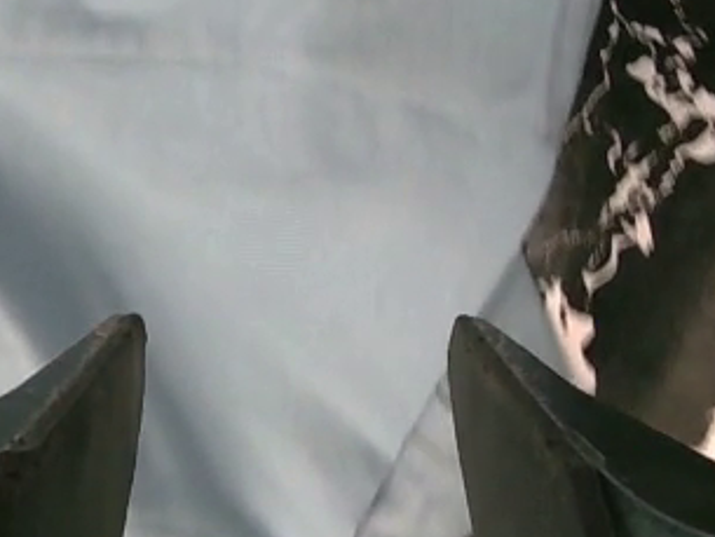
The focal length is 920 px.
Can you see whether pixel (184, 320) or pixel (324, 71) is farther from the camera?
Pixel (184, 320).
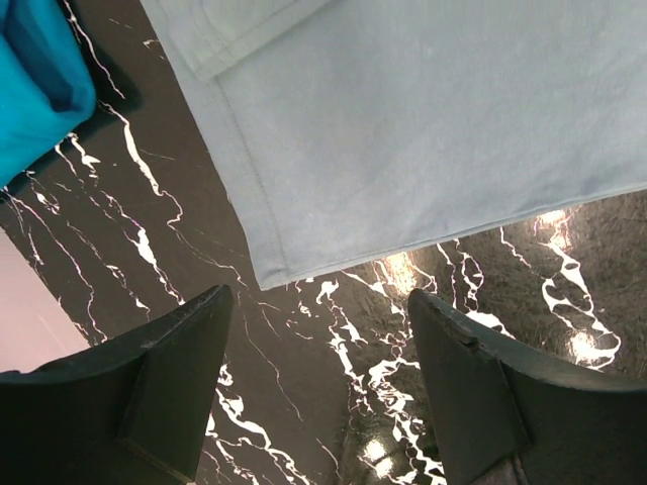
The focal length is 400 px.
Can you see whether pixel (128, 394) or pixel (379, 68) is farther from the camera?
Pixel (379, 68).
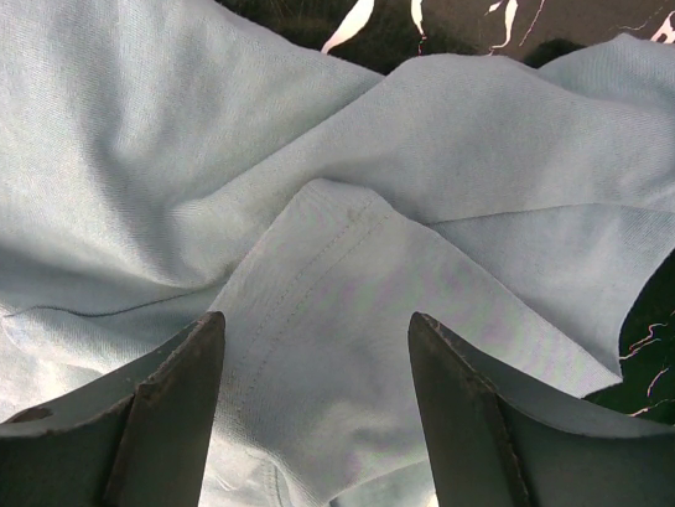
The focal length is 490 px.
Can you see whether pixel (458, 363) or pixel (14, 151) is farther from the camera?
Pixel (14, 151).
